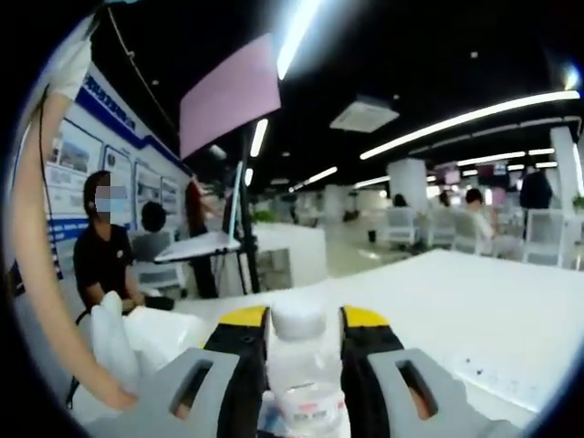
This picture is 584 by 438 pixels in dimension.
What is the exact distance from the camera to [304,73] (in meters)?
2.038

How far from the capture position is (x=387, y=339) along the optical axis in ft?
0.213

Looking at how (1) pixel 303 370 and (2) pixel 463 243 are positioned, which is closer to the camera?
(1) pixel 303 370

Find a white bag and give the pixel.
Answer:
(114, 342)

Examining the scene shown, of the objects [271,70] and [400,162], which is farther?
[400,162]

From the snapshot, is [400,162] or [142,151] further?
[400,162]

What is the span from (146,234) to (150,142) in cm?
216.0

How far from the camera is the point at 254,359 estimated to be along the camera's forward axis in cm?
5.6

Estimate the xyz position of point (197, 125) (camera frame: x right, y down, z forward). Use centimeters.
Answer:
(-43.2, -40.5, 64.2)

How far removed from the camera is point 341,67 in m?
1.877

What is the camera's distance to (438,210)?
212.1 cm

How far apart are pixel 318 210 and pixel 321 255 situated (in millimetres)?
3384

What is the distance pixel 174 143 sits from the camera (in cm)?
340.5

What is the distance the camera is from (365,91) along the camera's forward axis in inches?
89.72

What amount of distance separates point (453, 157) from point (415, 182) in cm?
130.7

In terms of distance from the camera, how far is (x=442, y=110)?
249.2 centimetres

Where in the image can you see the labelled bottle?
[306, 401]

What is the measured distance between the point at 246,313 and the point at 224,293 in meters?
1.950

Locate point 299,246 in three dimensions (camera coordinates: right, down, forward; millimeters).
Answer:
(-20, 247, 1996)
